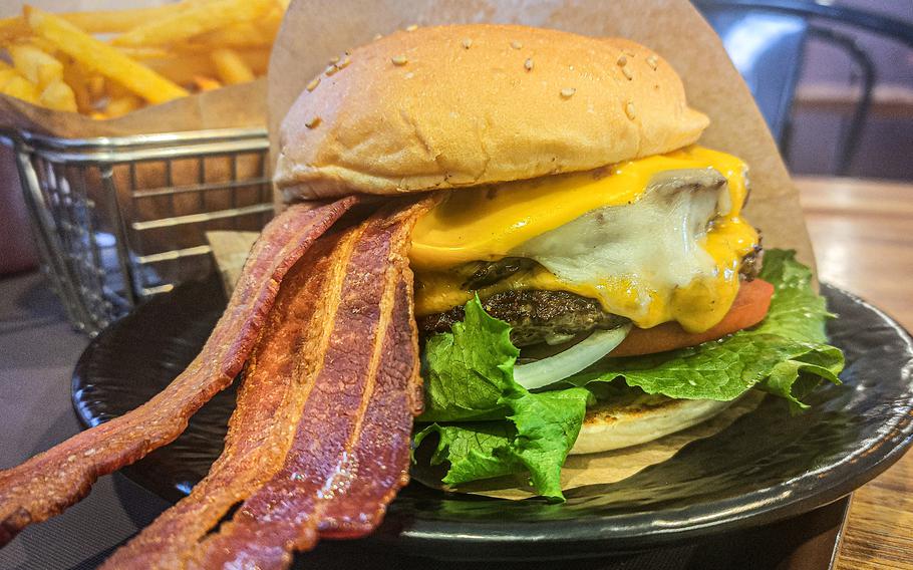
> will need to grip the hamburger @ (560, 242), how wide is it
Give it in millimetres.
approximately 114mm
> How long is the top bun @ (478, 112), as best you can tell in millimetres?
approximately 103mm
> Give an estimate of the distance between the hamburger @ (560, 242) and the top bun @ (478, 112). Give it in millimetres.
approximately 39mm
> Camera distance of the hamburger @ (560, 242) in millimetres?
approximately 253mm
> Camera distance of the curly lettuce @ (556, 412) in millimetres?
approximately 232mm
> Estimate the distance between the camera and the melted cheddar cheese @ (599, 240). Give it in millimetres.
approximately 254mm
